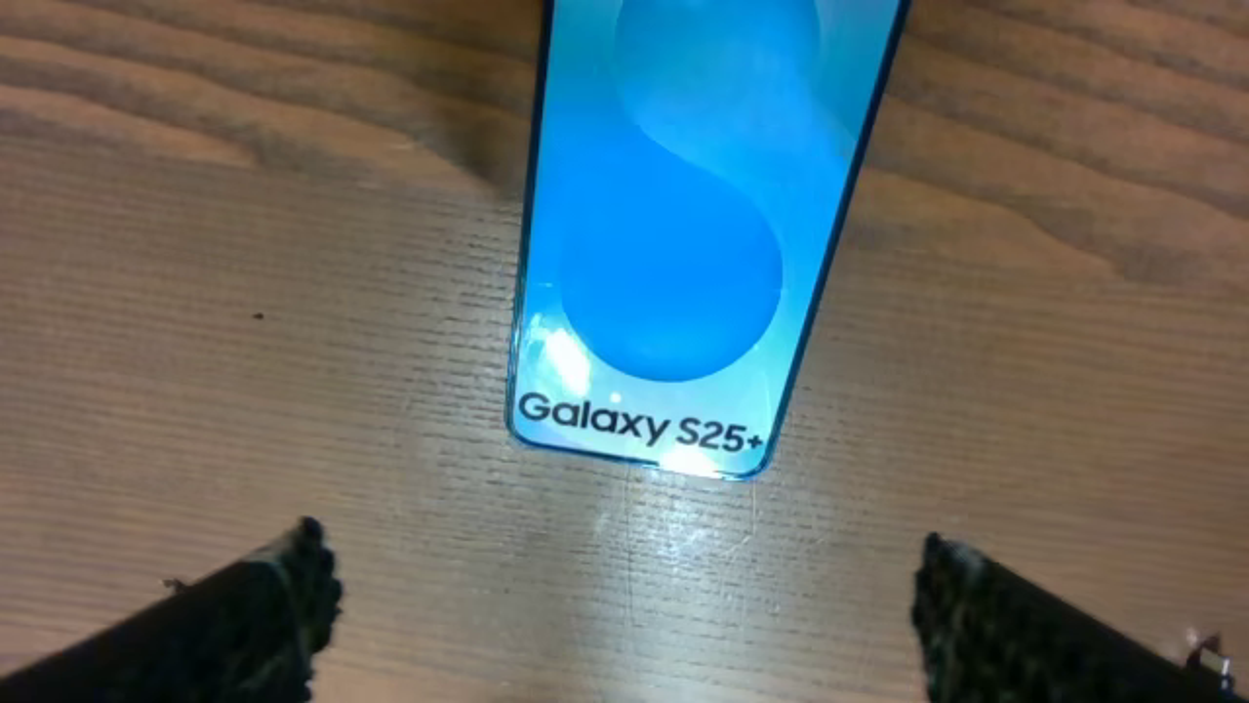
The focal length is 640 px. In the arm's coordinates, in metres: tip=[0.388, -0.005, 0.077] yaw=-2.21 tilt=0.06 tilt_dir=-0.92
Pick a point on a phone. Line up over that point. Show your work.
Phone: at (709, 96)
Where the gripper would land: (622, 363)
Offset right in the picture ≈ 0.018 m
Offset up in the picture ≈ 0.066 m
Picture right, in the arm's axes = (cos(yaw), sin(yaw)) = (cos(-2.21), sin(-2.21)) = (-0.597, -0.803)
Picture up, in the arm's axes = (-sin(yaw), cos(yaw)) = (0.803, -0.597)
Move = offset right × picture right + offset up × picture up = 0.018 × (-0.597, -0.803) + 0.066 × (0.803, -0.597) = (0.042, -0.054) m
Target = tip + move = (0.388, -0.005) + (0.042, -0.054) = (0.430, -0.059) m
Distance to move = √(0.042² + (-0.054)²) = 0.068 m
Lined up before the move (within 0.02 m)? 0.068 ≥ 0.02, so no
